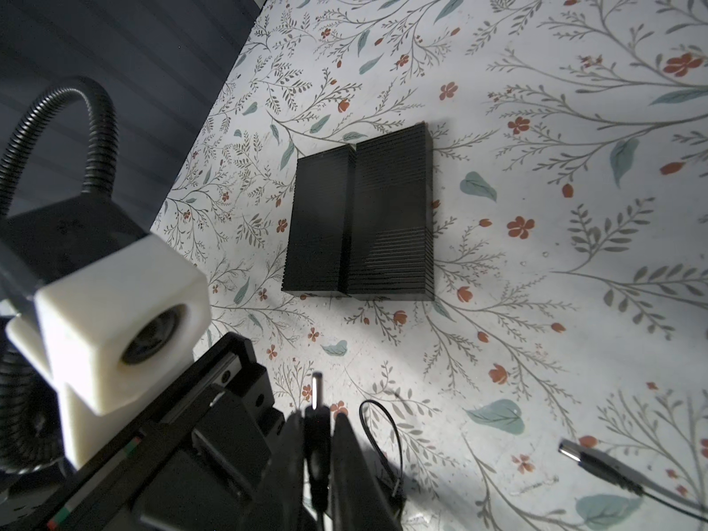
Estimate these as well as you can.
Input: What is the distance between the camera and the surface at 291,138? [millimeters] Roughly is fine. Number only.
Output: 375
Input: How much distance separates the camera from the surface at 421,482? [millimeters] Roughly is fine. Number only.
Output: 225
Input: So how far away from us is the surface at 513,286 in this picture? [millimeters] Roughly is fine. Number only.
Output: 230
Input: How far does the surface at 291,138 sit from the surface at 421,482? [millimeters] Roughly is fine. Number only.
Output: 359
Input: Please identify which of the surface at 672,71 and the surface at 156,290 is nearest the camera.
Output: surface at 156,290
Input: What depth does the camera see the surface at 21,429 at? [millimeters] Roughly is fine. Number only.
Output: 91
